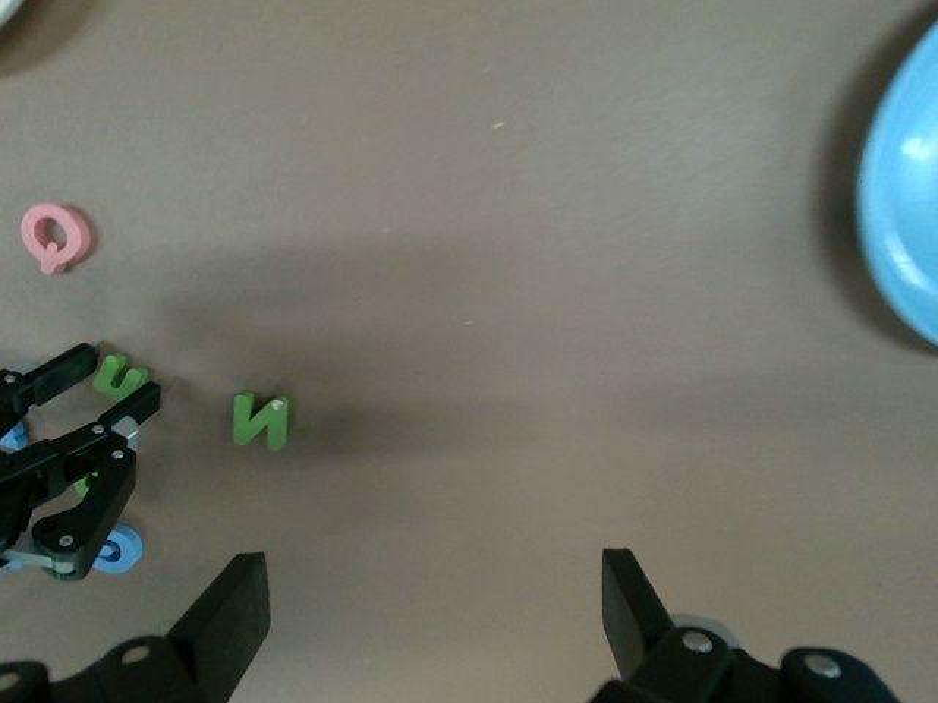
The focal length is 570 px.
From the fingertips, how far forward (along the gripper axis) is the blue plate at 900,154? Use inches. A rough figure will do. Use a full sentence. In the pointing direction, the distance still to close between the jaws and the blue plate at 900,154 is 5 inches.
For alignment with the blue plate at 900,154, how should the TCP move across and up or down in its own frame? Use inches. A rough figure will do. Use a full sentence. In its own frame, the gripper should go toward the blue plate at 900,154 by 9 inches to the right and 6 inches up.
